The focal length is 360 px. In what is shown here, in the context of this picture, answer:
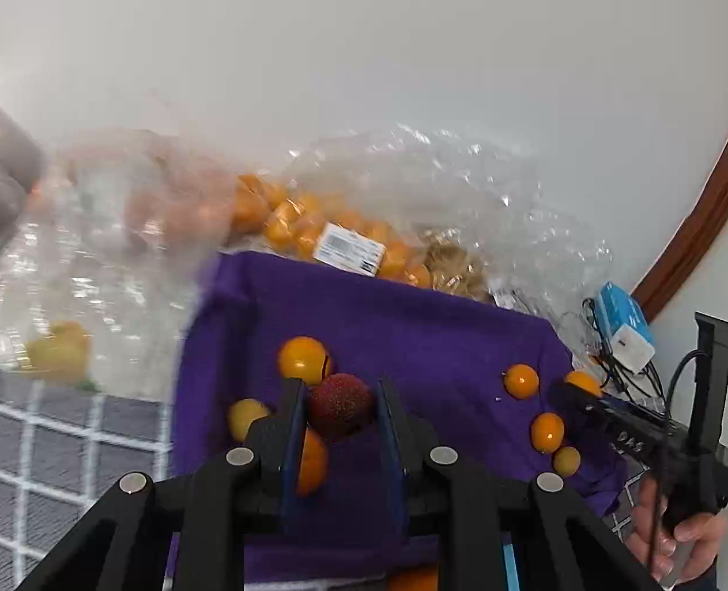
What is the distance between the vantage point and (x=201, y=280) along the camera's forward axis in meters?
0.226

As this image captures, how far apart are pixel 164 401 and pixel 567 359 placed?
1.181ft

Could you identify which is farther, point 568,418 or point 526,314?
point 526,314

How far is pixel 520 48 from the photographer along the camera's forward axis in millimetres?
293

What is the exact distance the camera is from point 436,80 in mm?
318

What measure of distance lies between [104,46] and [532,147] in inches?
20.06

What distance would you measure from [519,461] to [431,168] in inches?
11.44

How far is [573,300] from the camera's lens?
17.59 inches

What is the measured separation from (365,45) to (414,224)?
0.195 metres

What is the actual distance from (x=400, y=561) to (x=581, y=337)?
416mm

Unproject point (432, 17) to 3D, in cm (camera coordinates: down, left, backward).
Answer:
(-27.8, -7.4, -27.0)

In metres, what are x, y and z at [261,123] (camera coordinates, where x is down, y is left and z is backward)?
(-0.181, 0.104, -0.330)

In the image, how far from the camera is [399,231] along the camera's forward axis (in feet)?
1.170

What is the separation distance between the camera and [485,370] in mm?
306

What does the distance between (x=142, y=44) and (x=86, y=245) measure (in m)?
0.234

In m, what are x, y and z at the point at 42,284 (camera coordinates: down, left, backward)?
(-0.008, 0.211, -0.162)

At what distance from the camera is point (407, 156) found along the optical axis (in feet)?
1.103

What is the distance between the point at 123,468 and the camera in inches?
5.56

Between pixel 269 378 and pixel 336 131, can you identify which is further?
pixel 336 131

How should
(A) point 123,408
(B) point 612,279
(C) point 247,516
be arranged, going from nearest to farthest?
1. (C) point 247,516
2. (A) point 123,408
3. (B) point 612,279

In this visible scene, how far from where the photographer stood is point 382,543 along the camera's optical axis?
16.7 cm

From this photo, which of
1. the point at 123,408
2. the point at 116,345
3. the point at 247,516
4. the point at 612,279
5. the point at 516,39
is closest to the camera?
the point at 247,516

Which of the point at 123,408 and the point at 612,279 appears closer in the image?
the point at 123,408
